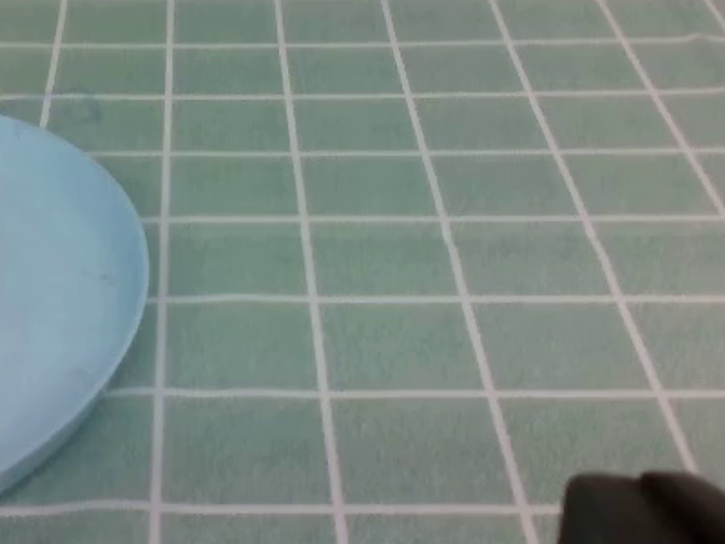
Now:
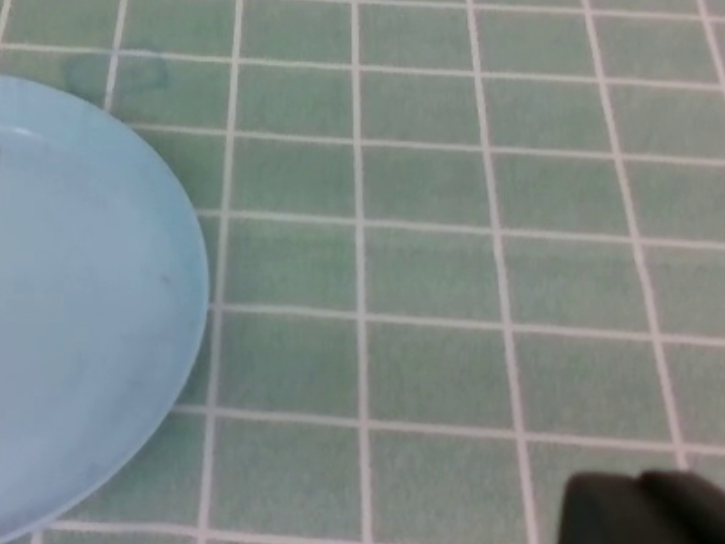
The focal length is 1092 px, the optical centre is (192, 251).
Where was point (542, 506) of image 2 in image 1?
[524, 458]
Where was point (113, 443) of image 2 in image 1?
[52, 423]
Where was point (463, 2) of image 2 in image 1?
[387, 42]
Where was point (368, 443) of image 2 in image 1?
[331, 412]
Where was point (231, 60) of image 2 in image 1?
[163, 97]
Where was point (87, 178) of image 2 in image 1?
[21, 197]
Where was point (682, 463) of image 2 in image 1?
[667, 410]
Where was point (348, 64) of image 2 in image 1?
[281, 94]
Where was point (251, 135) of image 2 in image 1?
[187, 154]
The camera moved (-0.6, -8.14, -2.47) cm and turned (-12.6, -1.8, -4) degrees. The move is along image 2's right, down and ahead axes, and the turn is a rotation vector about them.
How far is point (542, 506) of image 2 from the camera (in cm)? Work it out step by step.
Same point in image 1: (524, 458)
Lens distortion: small
With the camera's turn undone = (524, 458) rotated by (12.6, 1.8, 4) degrees = (548, 240)
Disparity in y = 240 - 506 = -266 px
Pixels from centre = 240 - 251 = -11 px
Depth = (focal length * move down - pixels from centre * move ahead) / disparity = (1092 * (-8.14) - (-11) * (-2.47)) / (-266) = (-8888.88 - 27.17) / (-266) = -8916.05 / (-266) = 33.5 cm
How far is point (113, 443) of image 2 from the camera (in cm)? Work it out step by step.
Same point in image 1: (52, 423)
Lens distortion: small
With the camera's turn undone = (52, 423) rotated by (12.6, 1.8, 4) degrees = (85, 173)
Disparity in y = 173 - 443 = -270 px
Pixels from centre = 173 - 251 = -78 px
Depth = (focal length * move down - pixels from centre * move ahead) / disparity = (1092 * (-8.14) - (-78) * (-2.47)) / (-270) = (-8888.88 - 192.66) / (-270) = -9081.54 / (-270) = 33.6 cm
